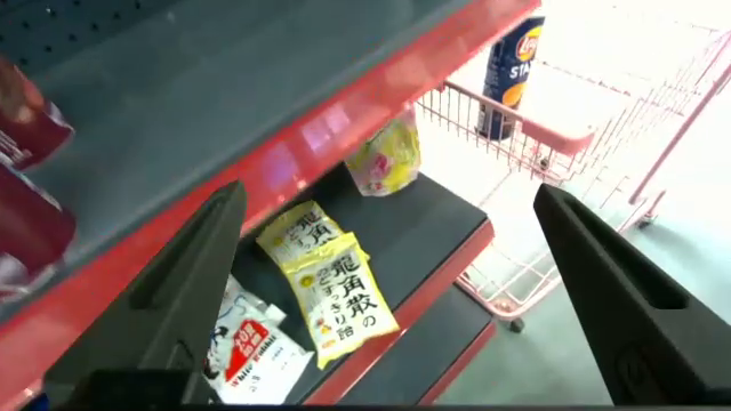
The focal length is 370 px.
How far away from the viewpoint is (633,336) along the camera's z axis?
81mm

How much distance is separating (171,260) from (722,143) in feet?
5.897

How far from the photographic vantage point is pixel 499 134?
602mm

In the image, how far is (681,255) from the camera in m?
1.080

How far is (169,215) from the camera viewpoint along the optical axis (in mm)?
222

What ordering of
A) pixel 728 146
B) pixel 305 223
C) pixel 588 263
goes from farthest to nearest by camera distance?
pixel 728 146 > pixel 305 223 > pixel 588 263

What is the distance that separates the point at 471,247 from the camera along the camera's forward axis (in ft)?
2.129

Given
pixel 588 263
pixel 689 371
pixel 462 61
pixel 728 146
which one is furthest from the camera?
pixel 728 146

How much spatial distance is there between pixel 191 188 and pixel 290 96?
0.091 metres

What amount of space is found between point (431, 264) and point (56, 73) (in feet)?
1.762

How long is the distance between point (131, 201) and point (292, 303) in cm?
41.9

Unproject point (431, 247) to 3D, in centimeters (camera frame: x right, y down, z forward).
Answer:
(11.7, 5.8, 63.8)

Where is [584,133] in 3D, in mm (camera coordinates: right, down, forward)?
(269, -98, 450)

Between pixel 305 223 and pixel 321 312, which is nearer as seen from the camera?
pixel 321 312

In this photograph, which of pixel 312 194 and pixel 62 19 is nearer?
pixel 62 19

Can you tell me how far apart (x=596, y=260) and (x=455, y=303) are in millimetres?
921

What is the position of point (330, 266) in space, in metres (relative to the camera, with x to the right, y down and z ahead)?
(-0.053, 0.088, 0.621)

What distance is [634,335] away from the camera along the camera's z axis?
8.0 cm

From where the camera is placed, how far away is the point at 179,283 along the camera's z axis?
8.1 centimetres

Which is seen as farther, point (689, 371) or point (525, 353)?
point (525, 353)

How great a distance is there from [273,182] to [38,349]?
0.158 metres

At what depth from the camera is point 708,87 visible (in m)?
0.628

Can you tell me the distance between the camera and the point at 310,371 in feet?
1.787
